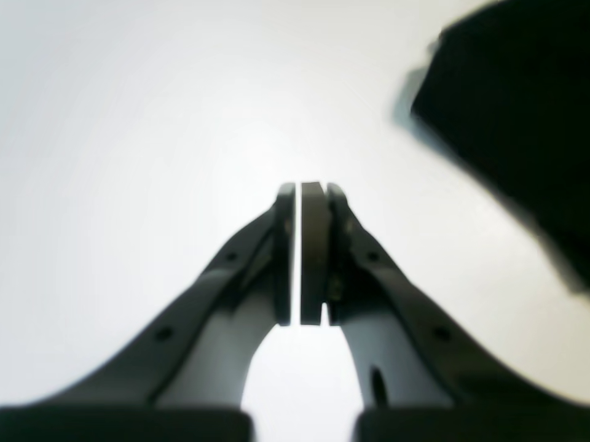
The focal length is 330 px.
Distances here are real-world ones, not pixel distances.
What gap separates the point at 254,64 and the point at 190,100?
0.066 metres

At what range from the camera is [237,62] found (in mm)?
303

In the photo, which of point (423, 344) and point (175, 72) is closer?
point (423, 344)

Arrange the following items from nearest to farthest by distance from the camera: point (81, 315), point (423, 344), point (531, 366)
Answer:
point (423, 344) < point (531, 366) < point (81, 315)

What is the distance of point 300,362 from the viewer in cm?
23.0

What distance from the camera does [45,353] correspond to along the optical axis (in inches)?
10.89

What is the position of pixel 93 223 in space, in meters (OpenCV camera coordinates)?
(-0.174, 0.003, 0.296)

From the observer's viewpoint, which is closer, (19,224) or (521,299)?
(521,299)

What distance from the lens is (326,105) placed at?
27.2 cm

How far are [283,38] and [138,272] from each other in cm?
23.5

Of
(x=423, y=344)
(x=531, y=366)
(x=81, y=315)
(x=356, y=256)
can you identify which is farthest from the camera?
(x=81, y=315)

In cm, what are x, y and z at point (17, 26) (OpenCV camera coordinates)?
(-31.4, -22.1, 38.6)

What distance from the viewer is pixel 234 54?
30.5 centimetres

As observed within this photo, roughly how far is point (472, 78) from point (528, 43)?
4.6cm

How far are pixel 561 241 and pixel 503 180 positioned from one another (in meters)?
0.054

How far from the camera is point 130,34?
1.118 ft

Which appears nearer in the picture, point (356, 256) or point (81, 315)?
point (356, 256)

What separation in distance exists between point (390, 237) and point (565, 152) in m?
0.132

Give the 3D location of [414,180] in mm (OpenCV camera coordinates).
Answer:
(88, -30, 241)

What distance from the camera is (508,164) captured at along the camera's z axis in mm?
227

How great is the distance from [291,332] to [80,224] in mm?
210

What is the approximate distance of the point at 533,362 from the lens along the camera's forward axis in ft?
0.655

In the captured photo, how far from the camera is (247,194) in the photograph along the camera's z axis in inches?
10.55
